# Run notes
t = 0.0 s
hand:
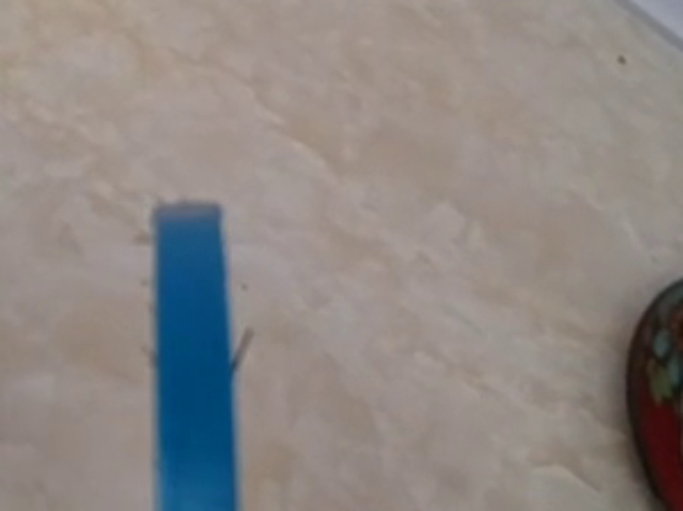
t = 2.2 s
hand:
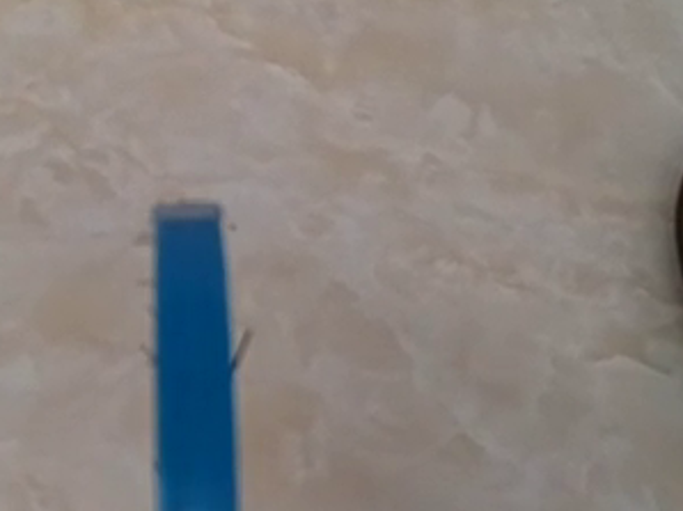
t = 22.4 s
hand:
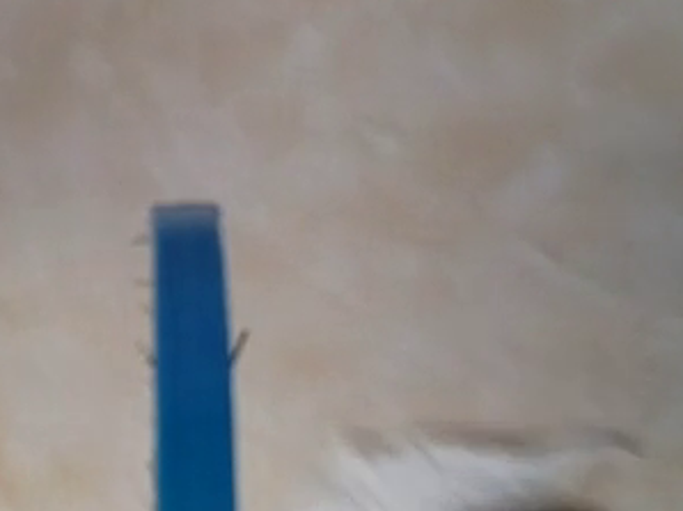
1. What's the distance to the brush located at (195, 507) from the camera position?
About 5.5 inches.
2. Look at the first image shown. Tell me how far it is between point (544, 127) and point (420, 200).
About 3.4 inches.
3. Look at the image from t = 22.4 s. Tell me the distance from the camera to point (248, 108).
About 13.5 inches.
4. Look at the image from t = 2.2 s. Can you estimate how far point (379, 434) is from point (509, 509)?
About 1.6 inches.
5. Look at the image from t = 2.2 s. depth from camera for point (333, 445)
About 12.1 inches.
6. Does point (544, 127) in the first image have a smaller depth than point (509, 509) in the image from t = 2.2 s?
No.
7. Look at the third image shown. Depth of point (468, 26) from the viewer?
About 12.7 inches.
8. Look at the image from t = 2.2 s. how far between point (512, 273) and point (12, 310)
About 5.9 inches.
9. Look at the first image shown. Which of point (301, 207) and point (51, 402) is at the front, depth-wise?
Point (51, 402).
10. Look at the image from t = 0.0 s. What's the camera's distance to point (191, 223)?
About 5.1 inches.
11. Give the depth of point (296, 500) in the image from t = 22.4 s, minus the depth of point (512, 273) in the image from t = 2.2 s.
-2.0 inches.
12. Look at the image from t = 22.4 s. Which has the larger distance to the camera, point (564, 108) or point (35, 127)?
Point (35, 127).
